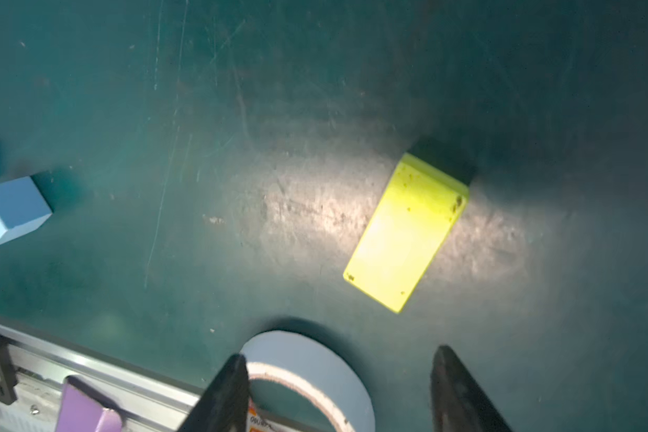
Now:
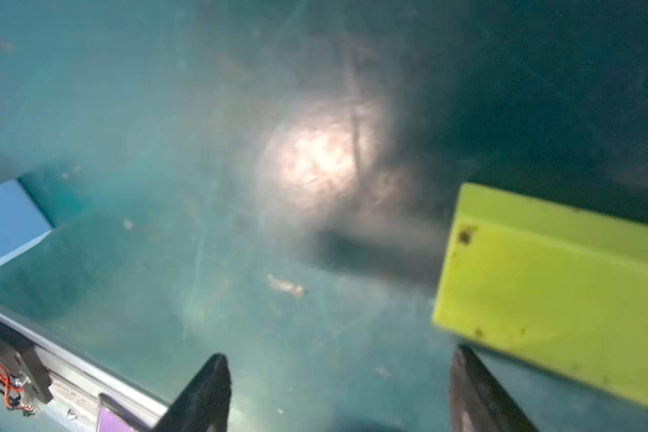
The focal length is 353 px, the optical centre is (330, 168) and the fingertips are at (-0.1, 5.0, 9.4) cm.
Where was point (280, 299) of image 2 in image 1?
[209, 232]
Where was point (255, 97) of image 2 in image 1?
[194, 102]
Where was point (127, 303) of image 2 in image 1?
[103, 266]
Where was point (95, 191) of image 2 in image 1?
[88, 178]
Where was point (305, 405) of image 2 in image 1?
[229, 316]
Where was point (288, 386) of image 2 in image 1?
[216, 304]
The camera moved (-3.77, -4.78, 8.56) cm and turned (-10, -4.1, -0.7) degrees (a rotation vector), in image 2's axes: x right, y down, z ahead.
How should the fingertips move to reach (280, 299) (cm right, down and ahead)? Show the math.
Same point in image 1: (209, 232)
Lens distortion: small
Corrected for the turn = (209, 232) rotated by (10, 4.1, 0.7) degrees = (238, 168)
Shift in y = 168 − 299 = -131 px
Pixels from centre = 168 − 168 = 0 px
Depth = (focal length × move down − pixels from centre × move ahead) / shift = (353 × (-4.78) − 0 × 8.56) / (-131) = (-1687.34 − 0) / (-131) = -1687.34 / (-131) = 12.9 cm
Right of the camera ≈ -1.8 cm
Down from the camera ≈ 4.5 cm
Offset = (right, down, depth) − fingertips = (-1.8, 4.5, 12.9) − (-0.1, 5.0, 9.4) = (-1.7, -0.5, 3.5) cm
Would closing now pinch that exact spot? no
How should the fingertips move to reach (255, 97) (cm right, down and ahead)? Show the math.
Same point in image 1: (194, 102)
Lens distortion: small
Corrected for the turn = (194, 102) rotated by (10, 4.1, 0.7) degrees = (218, 36)
Shift in y = 36 − 97 = -61 px
Pixels from centre = 36 − 168 = -132 px
Depth = (focal length × move down − pixels from centre × move ahead) / shift = (353 × (-4.78) − (-132) × 8.56) / (-61) = (-1687.34 − (-1129.92)) / (-61) = -557.42 / (-61) = 9.1 cm
Right of the camera ≈ -1.9 cm
Down from the camera ≈ -1.7 cm
Offset = (right, down, depth) − fingertips = (-1.9, -1.7, 9.1) − (-0.1, 5.0, 9.4) = (-1.8, -6.7, -0.3) cm
Would closing now pinch that exact spot? no
